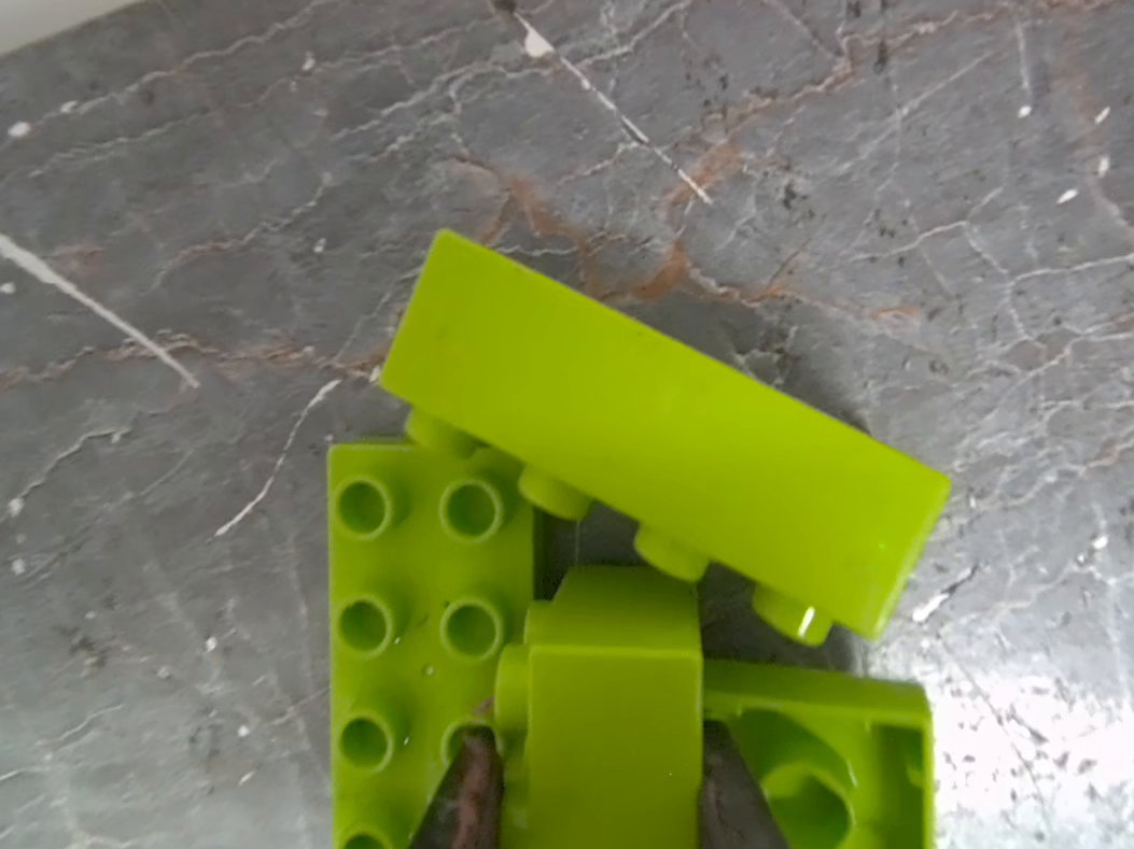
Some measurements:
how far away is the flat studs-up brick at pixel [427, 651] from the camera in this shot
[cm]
Approximately 10.8 cm.
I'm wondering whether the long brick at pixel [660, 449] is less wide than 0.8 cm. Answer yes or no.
No.
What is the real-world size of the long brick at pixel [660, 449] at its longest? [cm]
Approximately 6.3 cm.
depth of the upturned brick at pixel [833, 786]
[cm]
Approximately 9.7 cm.
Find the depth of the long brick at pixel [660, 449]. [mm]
Approximately 82 mm.
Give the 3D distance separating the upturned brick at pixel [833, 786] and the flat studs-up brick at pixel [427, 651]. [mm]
Approximately 60 mm.
